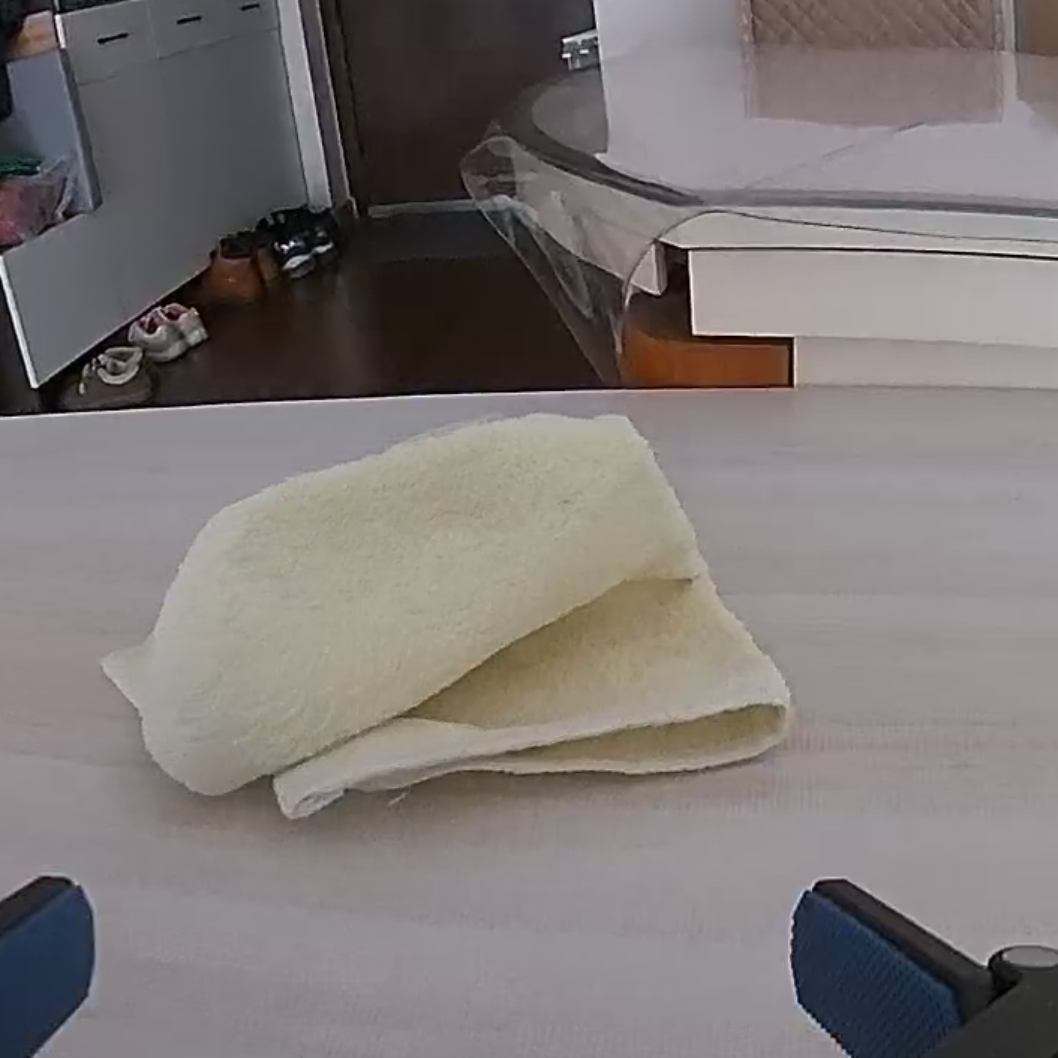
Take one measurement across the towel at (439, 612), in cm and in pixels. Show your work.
Real span ≈ 9.0 cm
Edge pixels: (419, 436), (458, 774)
Apparent span = √((458 - 419)² + (774 - 436)²) = 340 px
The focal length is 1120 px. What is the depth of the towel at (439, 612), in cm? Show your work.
Depth = focal length · real span / apparent span = 1120 · 9.0 / 340 = 29.6 cm
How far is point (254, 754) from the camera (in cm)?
29.1
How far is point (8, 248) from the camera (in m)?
2.197
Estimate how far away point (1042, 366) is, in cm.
45.6
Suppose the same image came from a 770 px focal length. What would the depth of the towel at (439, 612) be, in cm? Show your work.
Depth = focal length · real span / apparent span = 770 · 9.0 / 340 = 20.4 cm
